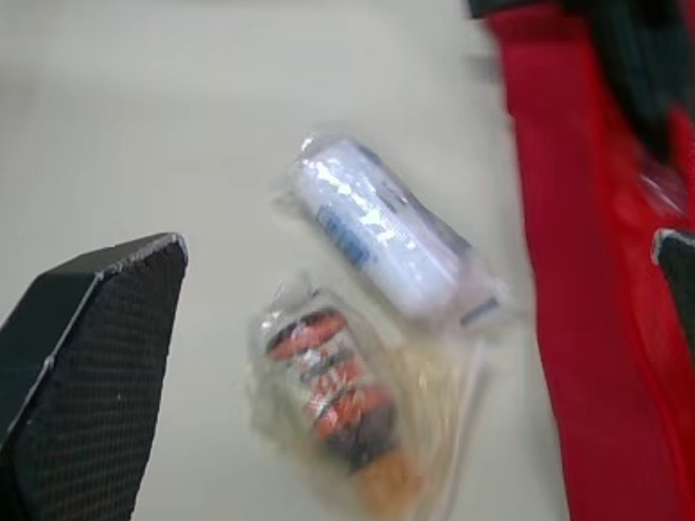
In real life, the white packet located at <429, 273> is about 9.5 cm long.
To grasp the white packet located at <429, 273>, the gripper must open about 3.1 cm.
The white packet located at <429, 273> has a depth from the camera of 23.2 cm.
